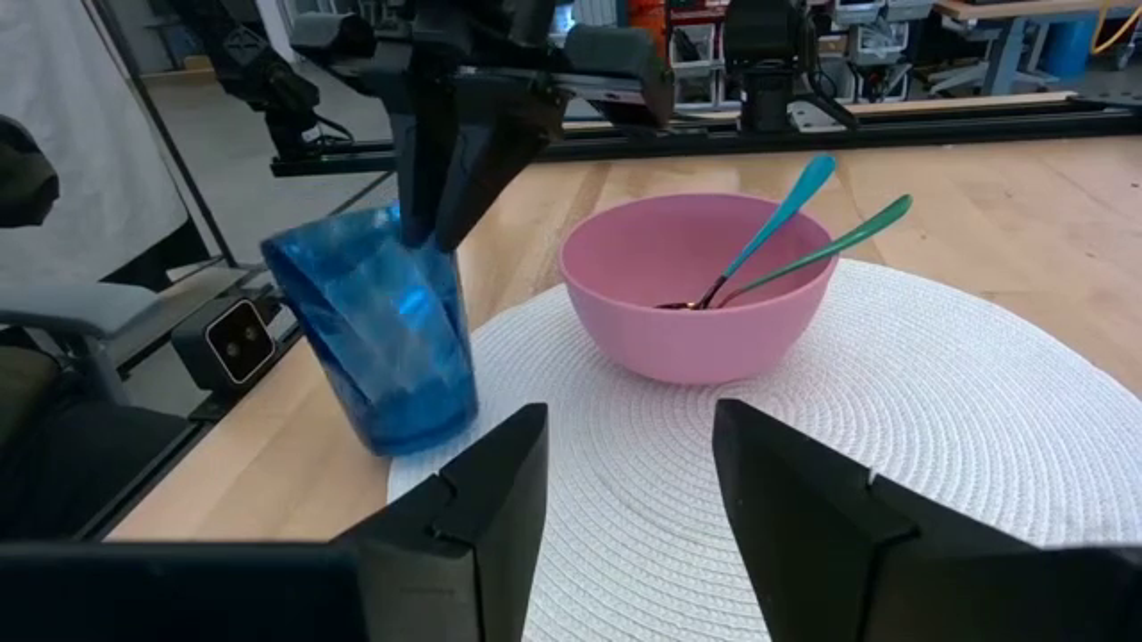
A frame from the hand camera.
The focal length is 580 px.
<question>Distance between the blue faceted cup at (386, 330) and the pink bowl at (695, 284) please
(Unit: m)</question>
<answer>~0.205m</answer>
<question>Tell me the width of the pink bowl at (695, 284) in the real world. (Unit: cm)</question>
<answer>~12.6cm</answer>
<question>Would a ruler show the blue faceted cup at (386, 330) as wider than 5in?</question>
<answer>no</answer>
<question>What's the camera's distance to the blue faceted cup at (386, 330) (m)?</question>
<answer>~0.265m</answer>
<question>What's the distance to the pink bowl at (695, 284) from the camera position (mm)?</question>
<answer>~382mm</answer>
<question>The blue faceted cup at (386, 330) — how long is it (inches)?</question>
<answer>~4.8in</answer>
